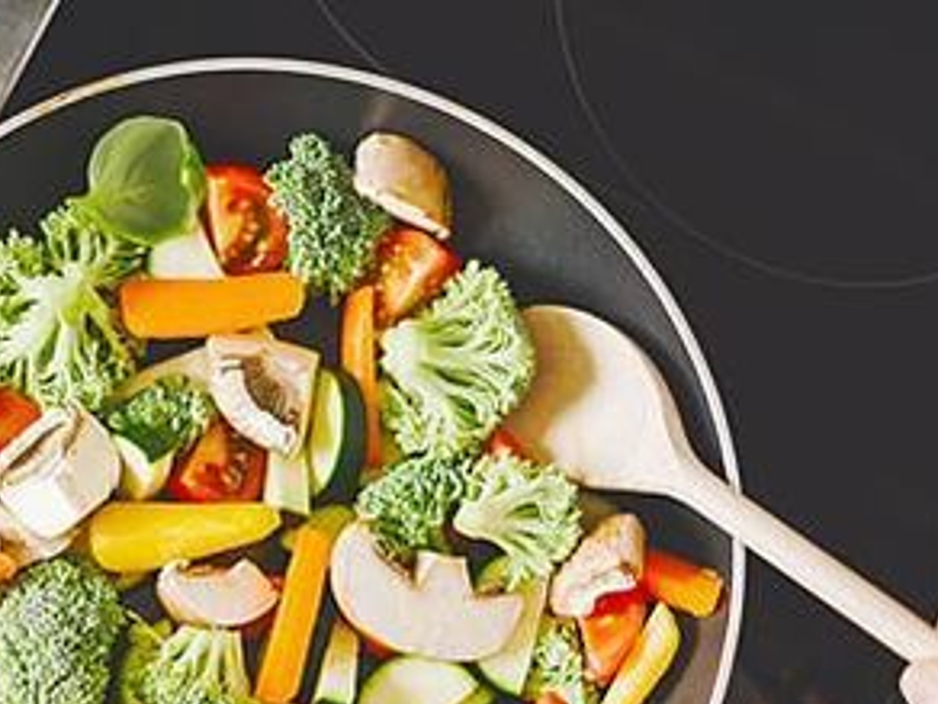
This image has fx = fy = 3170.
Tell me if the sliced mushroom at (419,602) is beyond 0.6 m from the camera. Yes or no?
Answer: Yes
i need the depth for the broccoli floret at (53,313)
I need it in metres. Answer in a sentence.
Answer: The broccoli floret at (53,313) has a depth from the camera of 0.883 m.
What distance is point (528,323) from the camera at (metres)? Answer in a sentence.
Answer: The range from the camera to point (528,323) is 0.904 m.
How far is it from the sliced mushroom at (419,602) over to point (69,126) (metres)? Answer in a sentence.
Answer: distance from the sliced mushroom at (419,602) to point (69,126) is roughly 0.166 m
